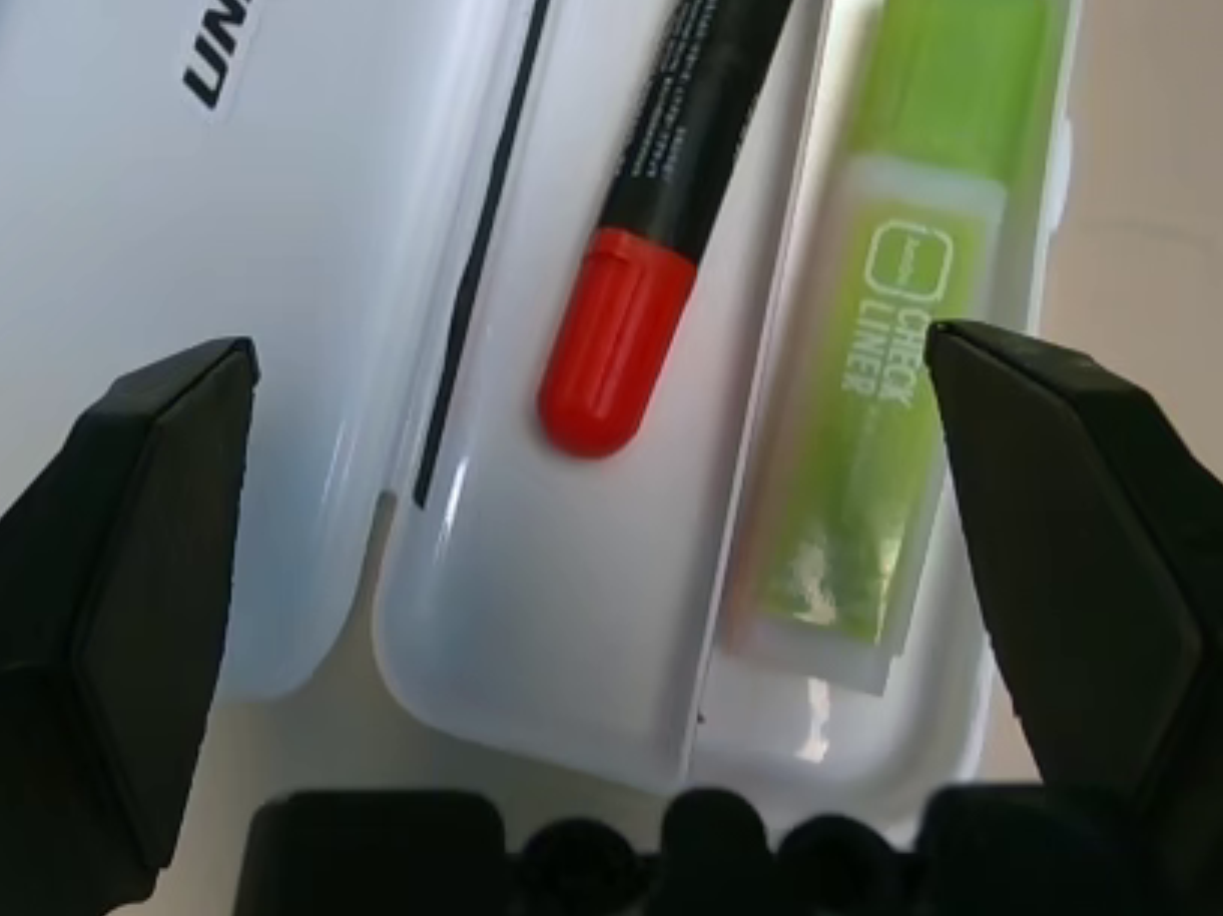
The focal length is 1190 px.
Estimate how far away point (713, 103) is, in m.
0.178
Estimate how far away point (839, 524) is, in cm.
16.1
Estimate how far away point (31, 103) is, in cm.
12.9
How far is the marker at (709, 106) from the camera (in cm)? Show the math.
True span ≈ 1.6 cm
Edges: (648, 85), (747, 120)
Apparent span = √((747 - 648)² + (120 - 85)²) = 105 px
Depth = focal length × true span / apparent span = 1190 × 1.6 / 105 = 18.1 cm
